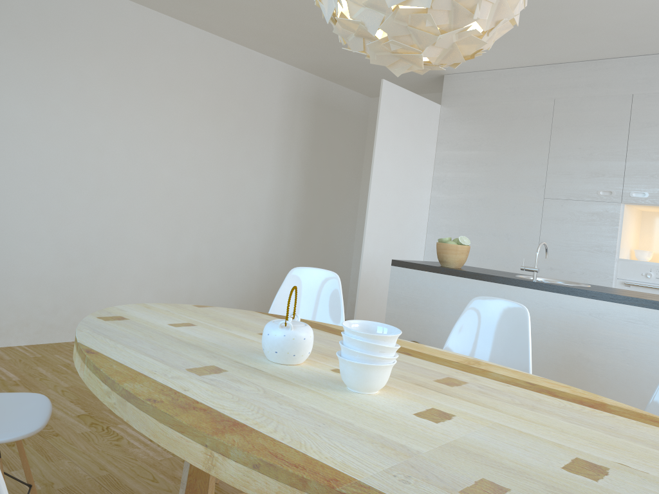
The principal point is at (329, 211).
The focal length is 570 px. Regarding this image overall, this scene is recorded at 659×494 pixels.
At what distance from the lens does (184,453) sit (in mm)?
1061

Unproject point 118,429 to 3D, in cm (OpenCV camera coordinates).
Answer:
(-104, 108, 280)

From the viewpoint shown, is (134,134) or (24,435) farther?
(134,134)

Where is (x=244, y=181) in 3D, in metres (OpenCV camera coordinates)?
(-0.83, -0.29, 5.52)

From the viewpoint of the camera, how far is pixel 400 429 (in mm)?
1164

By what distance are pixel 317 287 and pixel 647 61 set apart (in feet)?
10.9

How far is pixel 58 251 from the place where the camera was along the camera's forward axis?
13.9 ft

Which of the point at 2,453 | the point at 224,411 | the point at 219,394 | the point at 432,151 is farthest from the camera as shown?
the point at 432,151

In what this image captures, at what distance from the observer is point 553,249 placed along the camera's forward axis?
471 cm

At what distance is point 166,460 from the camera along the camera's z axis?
253cm

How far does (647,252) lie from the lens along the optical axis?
449 cm

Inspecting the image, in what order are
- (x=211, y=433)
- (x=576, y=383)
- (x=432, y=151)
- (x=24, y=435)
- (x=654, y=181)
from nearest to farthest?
(x=211, y=433) < (x=24, y=435) < (x=576, y=383) < (x=654, y=181) < (x=432, y=151)

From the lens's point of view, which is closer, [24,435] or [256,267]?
[24,435]

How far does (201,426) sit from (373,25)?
1039 millimetres

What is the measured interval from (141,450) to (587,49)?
4.13 metres

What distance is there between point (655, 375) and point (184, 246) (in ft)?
12.3

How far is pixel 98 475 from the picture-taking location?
232 cm

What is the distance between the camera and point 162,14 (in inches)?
187

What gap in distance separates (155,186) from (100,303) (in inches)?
40.9

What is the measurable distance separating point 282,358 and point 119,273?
136 inches

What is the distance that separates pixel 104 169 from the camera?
446 cm

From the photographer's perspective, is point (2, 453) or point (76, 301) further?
point (76, 301)

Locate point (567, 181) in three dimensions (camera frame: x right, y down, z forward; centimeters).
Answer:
(196, -24, 469)
